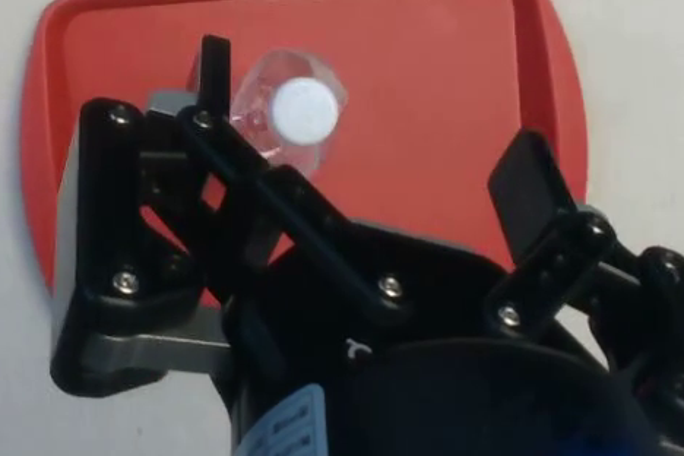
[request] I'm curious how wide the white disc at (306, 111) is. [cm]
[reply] ~3.2 cm
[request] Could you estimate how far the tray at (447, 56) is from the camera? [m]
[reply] ~0.642 m
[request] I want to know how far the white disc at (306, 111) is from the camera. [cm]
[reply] ~41.6 cm
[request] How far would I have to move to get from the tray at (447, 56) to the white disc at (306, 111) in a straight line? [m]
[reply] ~0.263 m
